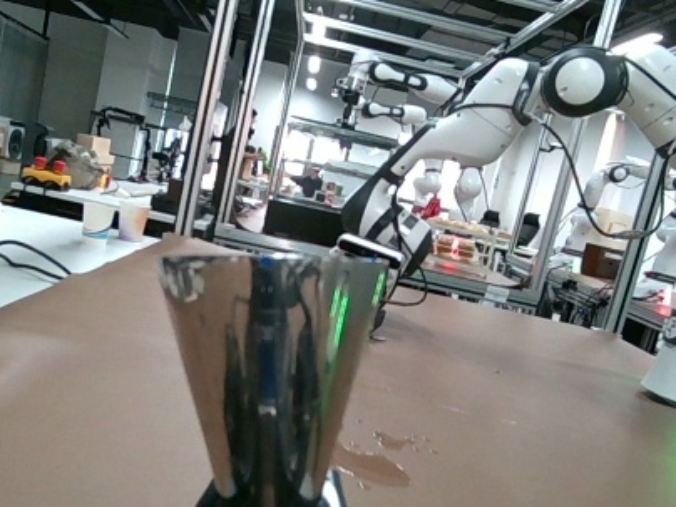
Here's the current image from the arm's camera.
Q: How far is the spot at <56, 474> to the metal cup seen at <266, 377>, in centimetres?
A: About 37.9 cm
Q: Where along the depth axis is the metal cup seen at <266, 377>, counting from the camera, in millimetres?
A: About 109 mm
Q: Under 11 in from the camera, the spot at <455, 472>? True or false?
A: False
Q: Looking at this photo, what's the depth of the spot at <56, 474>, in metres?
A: About 0.419 m
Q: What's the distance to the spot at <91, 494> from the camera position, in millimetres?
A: About 404 mm
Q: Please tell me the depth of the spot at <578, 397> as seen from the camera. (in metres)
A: About 0.968 m
